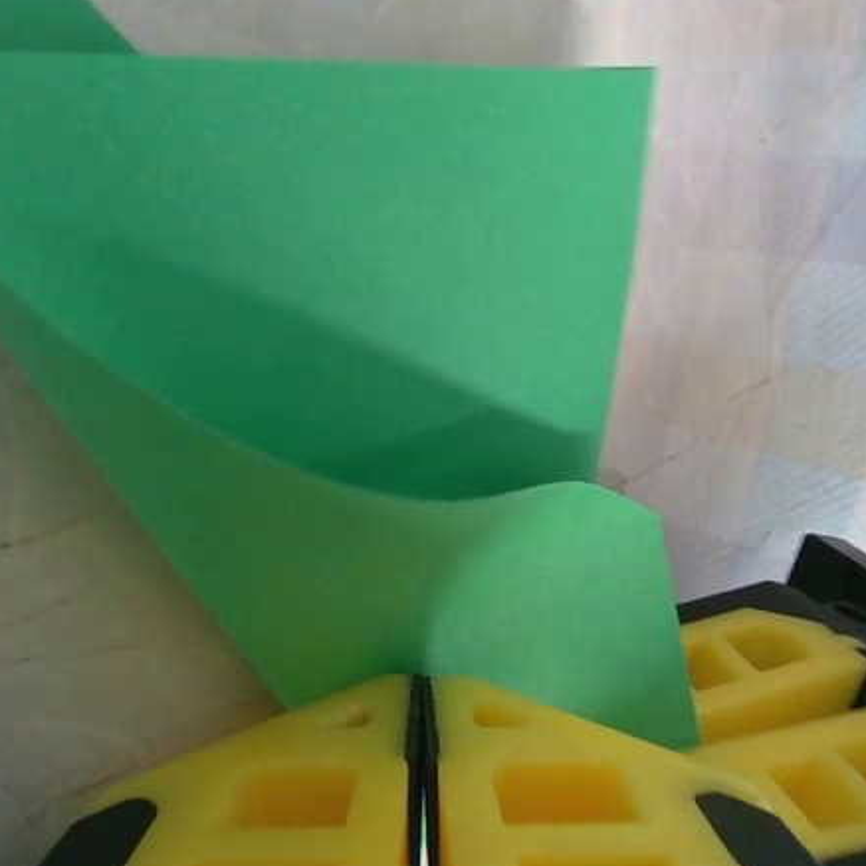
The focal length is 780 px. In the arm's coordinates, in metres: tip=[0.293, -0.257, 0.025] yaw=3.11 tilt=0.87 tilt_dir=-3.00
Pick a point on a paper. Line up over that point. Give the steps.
Paper: pixel (314, 296)
Going straight down, the gripper lands at: (372, 689)
Error right in the image ≈ -0.010 m
Error up in the image ≈ 0.051 m
Image right, in the arm's axes = (cos(yaw), sin(yaw)) = (cos(3.11), sin(3.11)) = (-1.000, 0.032)
Image up, in the arm's axes = (-sin(yaw), cos(yaw)) = (-0.032, -1.000)
Move = error right × image right + error up × image up = -0.010 × (-1.000, 0.032) + 0.051 × (-0.032, -1.000) = (0.008, -0.051) m
Target = tip + move = (0.293, -0.257) + (0.008, -0.051) = (0.301, -0.308) m
Distance to move = √(0.008² + (-0.051)²) = 0.052 m
Lined up before the move (within 0.02 m)? 0.052 ≥ 0.02, so no
